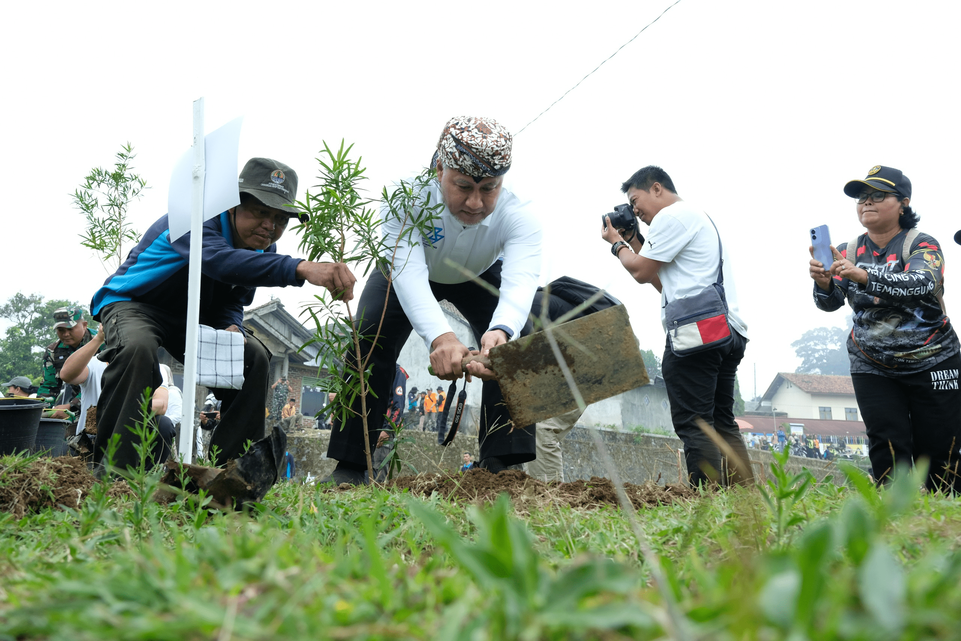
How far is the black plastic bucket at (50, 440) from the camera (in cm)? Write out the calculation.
Opposite edges: (53, 418), (53, 457)
Real span ≈ 26.0 cm
Apparent span = 457 - 418 = 39 px
Focal length ≈ 630 px
Depth = focal length × real span / apparent span = 630 × 26.0 / 39 = 420.0 cm
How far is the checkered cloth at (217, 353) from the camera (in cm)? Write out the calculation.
Opposite edges: (220, 329), (220, 388)
Real span ≈ 29.9 cm
Apparent span = 388 - 329 = 59 px
Depth = focal length × real span / apparent span = 630 × 29.9 / 59 = 319.3 cm
